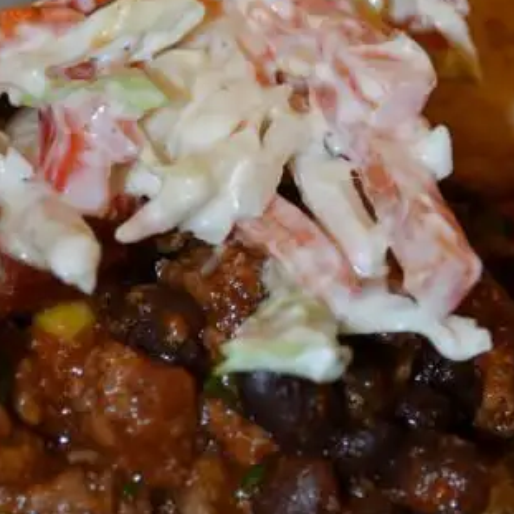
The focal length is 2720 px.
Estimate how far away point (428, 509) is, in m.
0.32
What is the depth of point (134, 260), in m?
0.33
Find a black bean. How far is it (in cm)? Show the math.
Location: (291, 410)
Edges: (240, 380), (333, 435)
Size in pixels = √((333 - 240)² + (435 - 380)²) = 108 px
Real size ≈ 1.3 cm
Depth = focal length · real size / size in pixels = 2720 · 1.3 / 108 = 32.7 cm
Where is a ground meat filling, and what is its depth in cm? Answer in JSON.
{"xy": [138, 407], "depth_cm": 31.6}
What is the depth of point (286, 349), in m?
0.32
